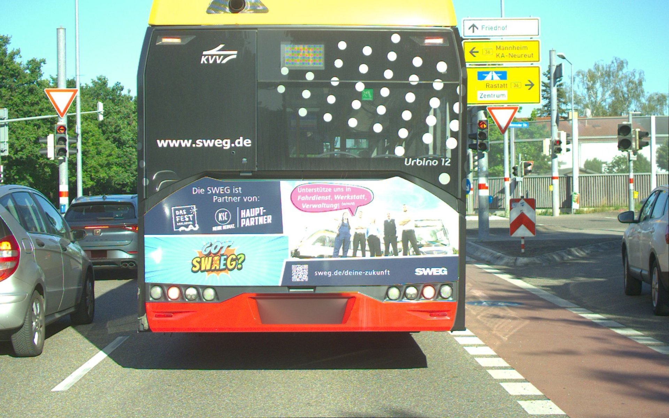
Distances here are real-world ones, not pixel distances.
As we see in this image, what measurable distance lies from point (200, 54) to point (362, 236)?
1.84 m

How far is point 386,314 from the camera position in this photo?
9.09m

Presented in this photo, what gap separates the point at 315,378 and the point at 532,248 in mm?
14779

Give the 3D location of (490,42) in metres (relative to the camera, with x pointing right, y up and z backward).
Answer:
(4.05, 4.13, -30.64)

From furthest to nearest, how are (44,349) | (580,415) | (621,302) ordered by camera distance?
(621,302)
(44,349)
(580,415)

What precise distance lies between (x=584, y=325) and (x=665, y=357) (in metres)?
2.45

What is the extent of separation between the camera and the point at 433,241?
30.0ft

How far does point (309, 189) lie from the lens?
31.0 feet

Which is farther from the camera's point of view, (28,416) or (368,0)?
(368,0)

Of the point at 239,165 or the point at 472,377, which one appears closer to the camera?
the point at 239,165

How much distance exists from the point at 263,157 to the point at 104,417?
7.58 feet

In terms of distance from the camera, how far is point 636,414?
8.11 metres

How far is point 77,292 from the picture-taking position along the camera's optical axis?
473 inches

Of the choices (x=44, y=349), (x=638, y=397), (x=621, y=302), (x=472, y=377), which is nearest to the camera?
(x=638, y=397)

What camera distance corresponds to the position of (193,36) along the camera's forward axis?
29.6ft

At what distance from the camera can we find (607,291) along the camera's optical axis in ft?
57.5

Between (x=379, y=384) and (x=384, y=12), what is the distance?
2.84m

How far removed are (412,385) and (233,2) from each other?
127 inches

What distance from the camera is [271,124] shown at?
8999 millimetres

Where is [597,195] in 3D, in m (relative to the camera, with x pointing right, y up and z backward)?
(14.55, 0.50, -65.39)

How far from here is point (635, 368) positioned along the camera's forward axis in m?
10.1

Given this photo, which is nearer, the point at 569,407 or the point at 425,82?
the point at 569,407

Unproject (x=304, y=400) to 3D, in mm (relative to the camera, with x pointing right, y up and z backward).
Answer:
(-198, -1394, -8537)
